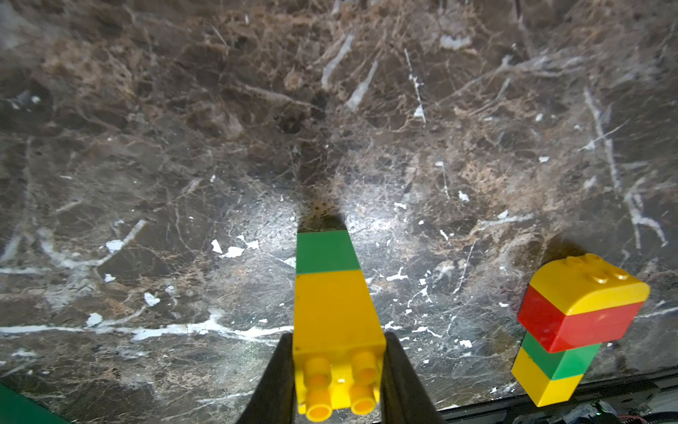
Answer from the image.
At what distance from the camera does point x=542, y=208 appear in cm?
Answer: 16.4 cm.
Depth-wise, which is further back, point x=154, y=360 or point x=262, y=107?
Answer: Point x=154, y=360.
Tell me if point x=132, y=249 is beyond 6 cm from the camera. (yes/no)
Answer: Yes.
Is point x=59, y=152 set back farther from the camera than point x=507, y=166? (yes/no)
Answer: No.
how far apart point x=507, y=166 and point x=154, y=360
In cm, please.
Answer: 27.2 cm.
